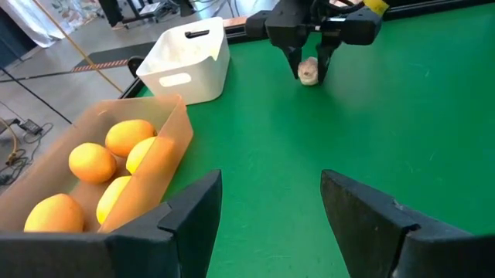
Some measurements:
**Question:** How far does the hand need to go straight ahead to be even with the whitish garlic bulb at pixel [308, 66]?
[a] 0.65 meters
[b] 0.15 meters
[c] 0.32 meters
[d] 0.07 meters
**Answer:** [c]

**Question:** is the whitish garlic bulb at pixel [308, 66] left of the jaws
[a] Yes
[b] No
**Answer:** [b]

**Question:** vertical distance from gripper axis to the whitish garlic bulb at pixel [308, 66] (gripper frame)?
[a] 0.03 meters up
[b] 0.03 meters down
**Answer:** [a]

